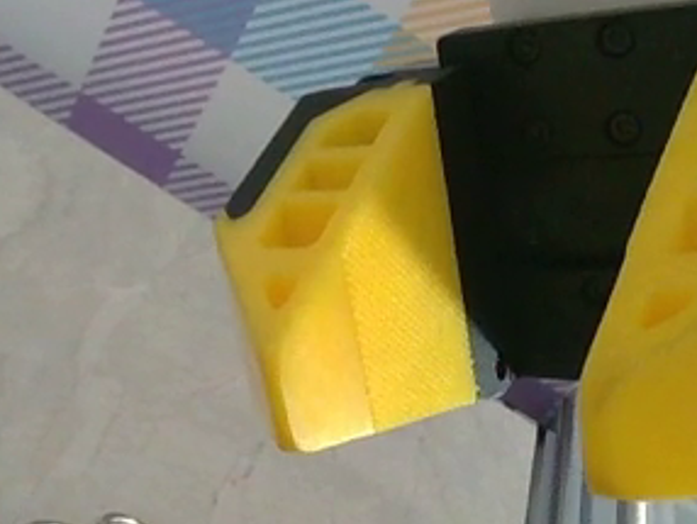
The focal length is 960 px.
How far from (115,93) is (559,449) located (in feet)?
1.367

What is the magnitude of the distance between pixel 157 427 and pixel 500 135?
0.375 meters

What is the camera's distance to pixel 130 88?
714 millimetres

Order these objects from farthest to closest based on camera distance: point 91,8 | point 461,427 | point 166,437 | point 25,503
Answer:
point 91,8
point 461,427
point 166,437
point 25,503

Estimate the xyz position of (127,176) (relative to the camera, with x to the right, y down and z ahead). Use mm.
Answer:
(-149, -57, 653)

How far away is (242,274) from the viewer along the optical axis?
0.429 ft

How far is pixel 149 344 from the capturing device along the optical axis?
1.803 ft

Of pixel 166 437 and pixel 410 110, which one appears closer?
pixel 410 110

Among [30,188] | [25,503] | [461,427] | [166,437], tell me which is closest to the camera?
[25,503]

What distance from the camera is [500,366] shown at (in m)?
0.183

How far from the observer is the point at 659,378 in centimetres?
9.6

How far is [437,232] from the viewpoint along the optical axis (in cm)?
15.6

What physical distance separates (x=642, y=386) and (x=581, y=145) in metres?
0.079

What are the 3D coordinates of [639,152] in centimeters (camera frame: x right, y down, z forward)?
(4.9, -1.8, 16.2)

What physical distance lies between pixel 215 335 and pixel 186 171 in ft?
0.643

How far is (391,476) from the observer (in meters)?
0.569

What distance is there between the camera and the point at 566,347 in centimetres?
18.0

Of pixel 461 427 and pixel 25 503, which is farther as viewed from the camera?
pixel 461 427

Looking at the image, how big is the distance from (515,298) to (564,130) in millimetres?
34

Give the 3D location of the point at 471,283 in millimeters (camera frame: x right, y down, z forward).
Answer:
(22, 4, 169)

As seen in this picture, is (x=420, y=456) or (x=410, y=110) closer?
(x=410, y=110)

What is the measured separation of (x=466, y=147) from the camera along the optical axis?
168 mm
